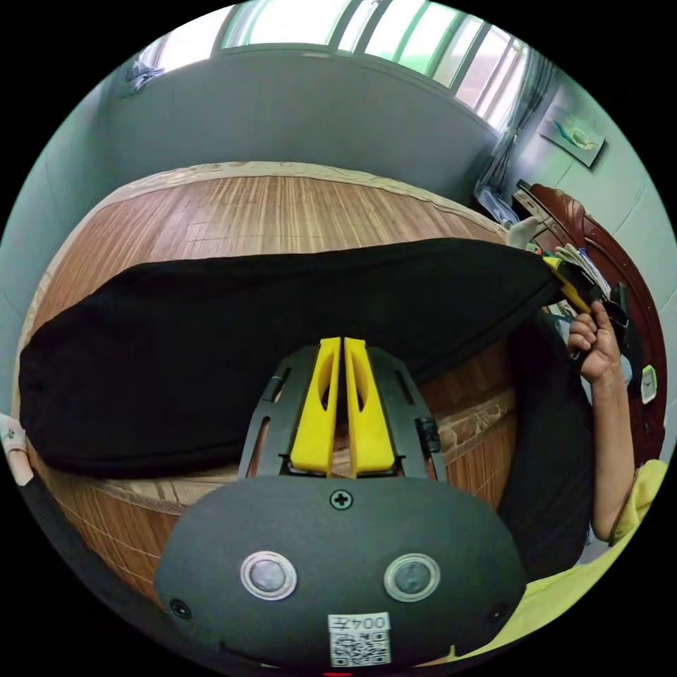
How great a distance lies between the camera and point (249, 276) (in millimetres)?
272

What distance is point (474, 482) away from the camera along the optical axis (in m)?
0.231

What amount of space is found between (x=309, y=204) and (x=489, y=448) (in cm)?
67.6

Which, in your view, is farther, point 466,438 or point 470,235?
point 470,235

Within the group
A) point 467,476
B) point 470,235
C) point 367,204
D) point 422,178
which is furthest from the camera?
point 422,178

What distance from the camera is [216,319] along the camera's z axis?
9.13 inches

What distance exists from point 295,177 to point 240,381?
67.7cm

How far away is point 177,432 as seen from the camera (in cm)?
16.4

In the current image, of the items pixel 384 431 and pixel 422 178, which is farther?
pixel 422 178

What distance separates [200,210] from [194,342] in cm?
40.3

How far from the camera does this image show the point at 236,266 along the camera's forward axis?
0.893ft

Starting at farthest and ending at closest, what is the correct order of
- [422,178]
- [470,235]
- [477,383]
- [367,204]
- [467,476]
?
[422,178]
[470,235]
[367,204]
[477,383]
[467,476]

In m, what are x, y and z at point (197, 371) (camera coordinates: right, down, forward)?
(-0.169, 0.031, 0.198)

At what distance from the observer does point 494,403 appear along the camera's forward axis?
0.308 m

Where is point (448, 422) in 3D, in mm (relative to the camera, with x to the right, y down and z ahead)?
(169, 120, 268)

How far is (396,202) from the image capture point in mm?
587

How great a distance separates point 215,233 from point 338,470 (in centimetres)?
48.1

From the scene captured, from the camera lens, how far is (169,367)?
0.622 feet

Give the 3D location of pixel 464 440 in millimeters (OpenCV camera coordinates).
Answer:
(199, 153, 259)

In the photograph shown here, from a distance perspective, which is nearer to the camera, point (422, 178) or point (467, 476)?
point (467, 476)

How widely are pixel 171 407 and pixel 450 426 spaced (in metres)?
0.380

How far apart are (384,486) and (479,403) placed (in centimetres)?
35.2

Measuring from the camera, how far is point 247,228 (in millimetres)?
357
